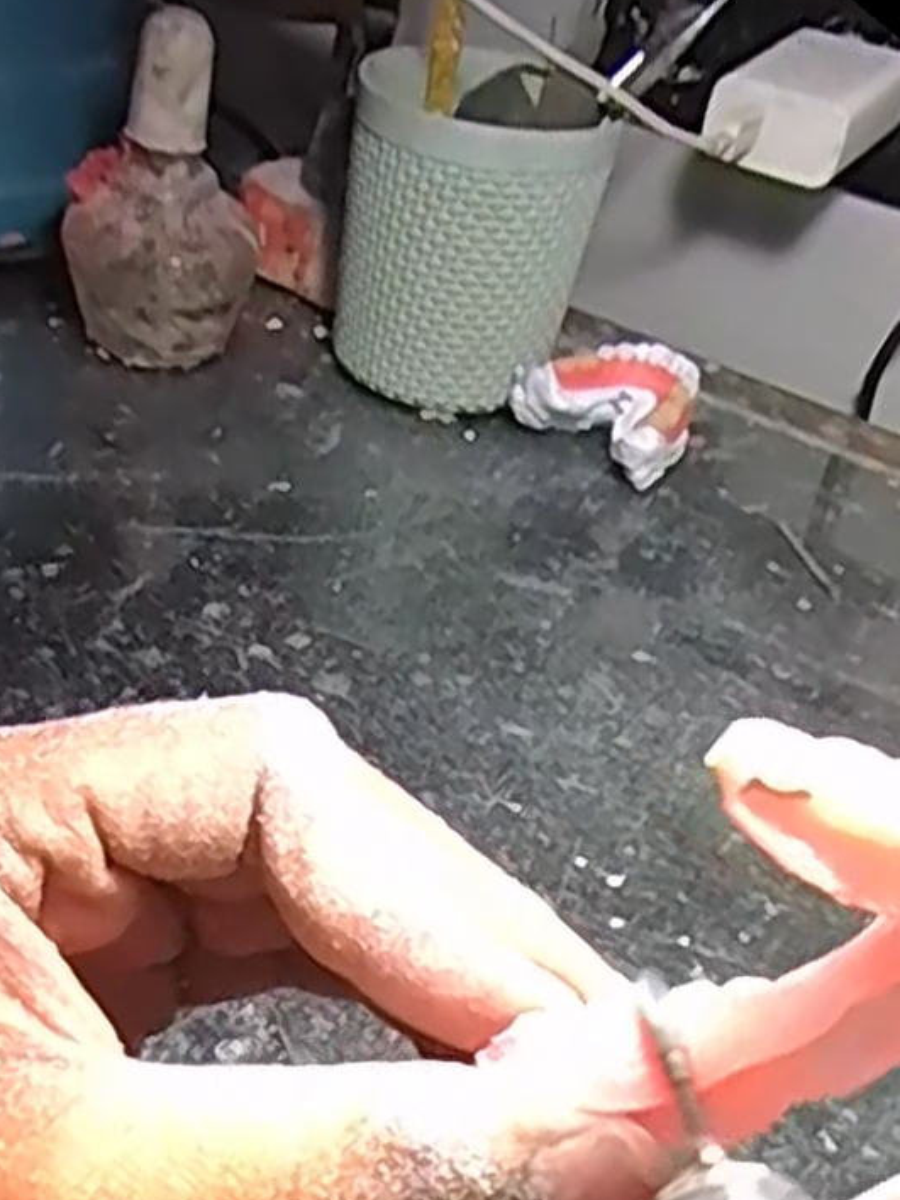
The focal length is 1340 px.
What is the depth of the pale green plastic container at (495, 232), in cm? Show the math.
Edge pixels: (496, 125), (404, 406)
True size ≈ 11.1 cm
Size in pixels = √((496 − 404)² + (406 − 125)²) = 296 px
Distance from the camera = focal length × true size ÷ size in pixels = 1340 × 11.1 ÷ 296 = 50.2 cm
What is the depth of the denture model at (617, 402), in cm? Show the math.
Edge pixels: (522, 372), (679, 462)
True size ≈ 6.8 cm
Size in pixels = √((679 − 522)² + (462 − 372)²) = 181 px
Distance from the camera = focal length × true size ÷ size in pixels = 1340 × 6.8 ÷ 181 = 50.3 cm
